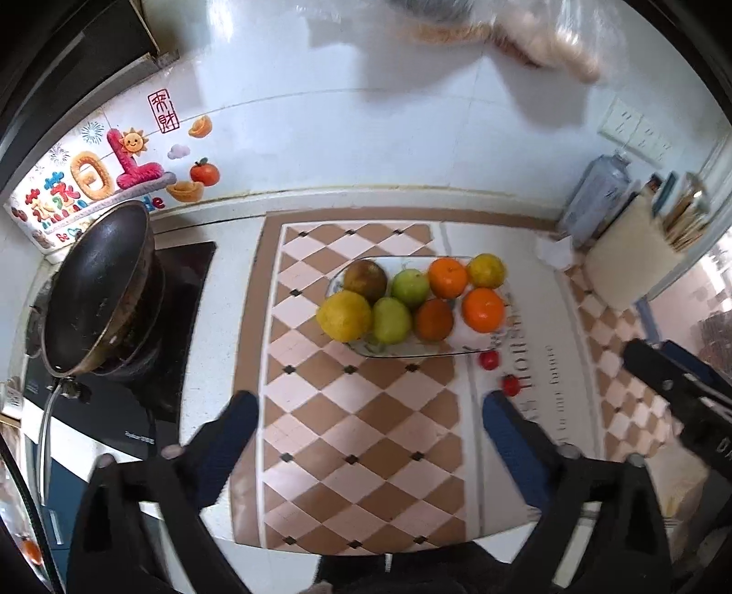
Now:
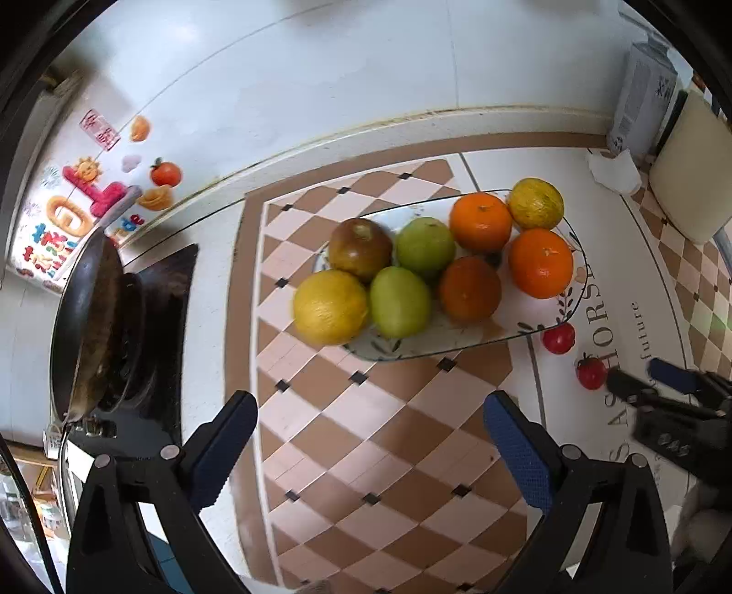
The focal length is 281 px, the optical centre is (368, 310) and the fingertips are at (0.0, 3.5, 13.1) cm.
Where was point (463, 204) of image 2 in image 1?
[438, 264]
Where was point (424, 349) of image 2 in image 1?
[401, 354]
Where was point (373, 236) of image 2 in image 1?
[379, 275]
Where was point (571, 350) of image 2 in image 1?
[496, 369]
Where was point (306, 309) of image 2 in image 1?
[333, 313]
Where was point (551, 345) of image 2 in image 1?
[483, 363]
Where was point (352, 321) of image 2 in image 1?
[361, 327]
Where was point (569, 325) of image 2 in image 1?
[496, 352]
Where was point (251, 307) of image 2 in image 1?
[267, 306]
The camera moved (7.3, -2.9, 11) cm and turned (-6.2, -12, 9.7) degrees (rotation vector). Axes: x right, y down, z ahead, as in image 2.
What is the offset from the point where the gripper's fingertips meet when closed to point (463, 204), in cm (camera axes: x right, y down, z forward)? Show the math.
In image 1: (438, 264)
Lens distortion: too large to triangulate
Depth by eye: about 23.7 cm
Right of the camera: about 8.8 cm
Down from the camera: about -9.9 cm
Offset = (right, down, depth) - fingertips = (8.8, -9.9, 23.7) - (0.0, 3.5, 13.1) = (8.8, -13.4, 10.6) cm
If I closed now, would that point be between the fingertips? no
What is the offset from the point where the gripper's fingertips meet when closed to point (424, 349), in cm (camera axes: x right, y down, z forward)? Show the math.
In image 1: (401, 354)
Lens distortion: small
Corrected for the turn = (401, 354) rotated by (6.2, 12, -9.7) degrees = (467, 313)
Parallax in x = 467 - 424 = 43 px
Pixels from centre = 467 - 368 = 99 px
Depth = (focal length * move right - pixels from centre * move ahead) / parallax = (281 * 7.3 - 99 * 11) / 43 = (2051.3 - 1089) / 43 = 962.3 / 43 = 22.4 cm
Right of the camera: about 4.6 cm
Down from the camera: about 3.2 cm
Offset = (right, down, depth) - fingertips = (4.6, 3.2, 22.4) - (0.0, 3.5, 13.1) = (4.6, -0.3, 9.3) cm
If I closed now, would that point be between the fingertips? no
